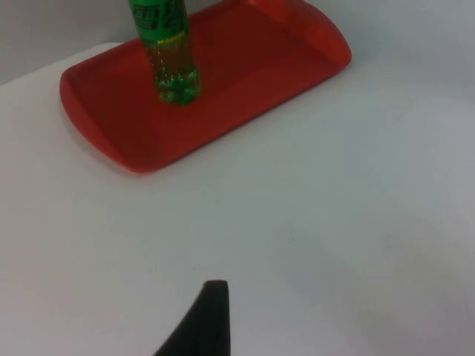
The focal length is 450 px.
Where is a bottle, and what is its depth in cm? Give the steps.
Position in the image: (162, 25)
Endpoints: (147, 54), (190, 44)
Apparent span = √((190 − 147)² + (54 − 44)²) = 44 px
Physical span ≈ 5.4 cm
Distance = focal length × physical span / apparent span = 450 × 5.4 / 44 = 55.2 cm
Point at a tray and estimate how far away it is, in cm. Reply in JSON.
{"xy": [263, 51], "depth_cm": 67.1}
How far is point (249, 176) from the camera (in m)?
0.523
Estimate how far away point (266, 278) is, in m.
0.438
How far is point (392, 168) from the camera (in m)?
0.511
